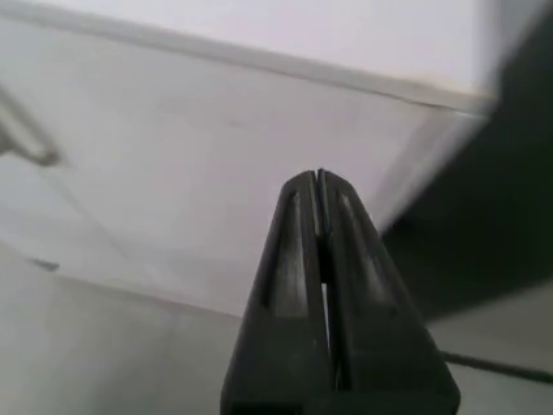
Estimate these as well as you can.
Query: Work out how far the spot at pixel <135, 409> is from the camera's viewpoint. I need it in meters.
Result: Its depth is about 0.904 meters.
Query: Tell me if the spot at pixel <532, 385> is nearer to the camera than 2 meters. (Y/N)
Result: Y
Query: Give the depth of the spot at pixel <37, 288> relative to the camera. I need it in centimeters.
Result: Estimated at 96.1 centimeters.
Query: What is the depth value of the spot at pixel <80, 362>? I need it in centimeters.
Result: Approximately 92.5 centimeters.
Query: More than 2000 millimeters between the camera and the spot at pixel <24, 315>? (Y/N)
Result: N
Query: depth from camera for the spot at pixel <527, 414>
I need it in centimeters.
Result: Depth: 90.8 centimeters.
